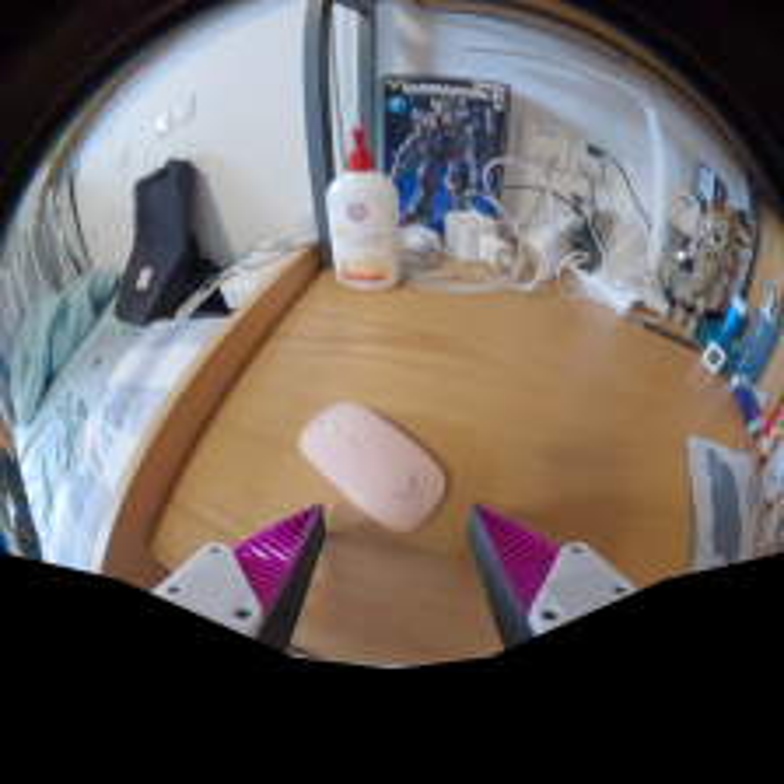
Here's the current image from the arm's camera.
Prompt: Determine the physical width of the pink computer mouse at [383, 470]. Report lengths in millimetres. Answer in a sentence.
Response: Edge to edge, the pink computer mouse at [383, 470] spans 59mm.

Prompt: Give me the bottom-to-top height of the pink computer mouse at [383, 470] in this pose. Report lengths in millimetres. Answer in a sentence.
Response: The pink computer mouse at [383, 470] stands 17mm high.

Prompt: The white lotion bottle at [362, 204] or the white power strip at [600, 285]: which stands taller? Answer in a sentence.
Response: The one that's taller is the white lotion bottle.

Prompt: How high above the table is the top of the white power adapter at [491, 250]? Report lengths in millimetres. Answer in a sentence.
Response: Measured up from the table, the highest point of the white power adapter at [491, 250] is at 46mm.

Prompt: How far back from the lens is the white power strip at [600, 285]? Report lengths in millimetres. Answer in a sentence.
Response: The depth of the white power strip at [600, 285] is 355mm.

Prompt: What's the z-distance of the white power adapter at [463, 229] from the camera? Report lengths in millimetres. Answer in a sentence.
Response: Along the camera's viewing axis, the white power adapter at [463, 229] is 389mm out.

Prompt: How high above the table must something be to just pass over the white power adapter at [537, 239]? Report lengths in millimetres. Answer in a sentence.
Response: Measured up from the table, the highest point of the white power adapter at [537, 239] is at 102mm.

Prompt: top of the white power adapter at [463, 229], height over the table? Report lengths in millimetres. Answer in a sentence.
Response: The top of the white power adapter at [463, 229] is 64mm above the table.

